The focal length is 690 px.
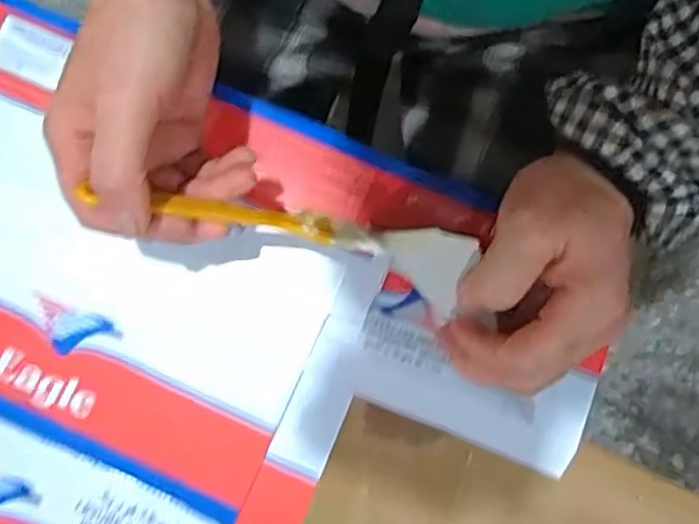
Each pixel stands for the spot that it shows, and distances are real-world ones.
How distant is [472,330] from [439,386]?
49 millimetres

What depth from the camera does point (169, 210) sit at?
292 mm

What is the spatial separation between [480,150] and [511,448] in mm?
162

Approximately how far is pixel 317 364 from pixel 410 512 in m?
0.085

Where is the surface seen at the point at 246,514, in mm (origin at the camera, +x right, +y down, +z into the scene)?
(-50, 122, 341)

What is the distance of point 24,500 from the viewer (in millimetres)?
340

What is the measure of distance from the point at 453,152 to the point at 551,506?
0.199 m

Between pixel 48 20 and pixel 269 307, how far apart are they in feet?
0.665

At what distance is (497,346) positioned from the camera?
309 millimetres

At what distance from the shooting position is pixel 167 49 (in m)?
0.268

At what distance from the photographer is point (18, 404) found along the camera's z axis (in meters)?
0.345

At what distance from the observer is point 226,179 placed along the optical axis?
30.5 cm

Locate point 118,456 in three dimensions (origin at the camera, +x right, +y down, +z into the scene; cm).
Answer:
(-11.4, 9.5, 34.3)

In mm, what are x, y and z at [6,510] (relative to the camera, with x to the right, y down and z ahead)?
(-168, 121, 340)

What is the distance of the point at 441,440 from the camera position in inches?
13.84

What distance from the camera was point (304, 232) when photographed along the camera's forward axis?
316 millimetres

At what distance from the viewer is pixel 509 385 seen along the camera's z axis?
308mm

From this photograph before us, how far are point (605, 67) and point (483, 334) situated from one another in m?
0.166
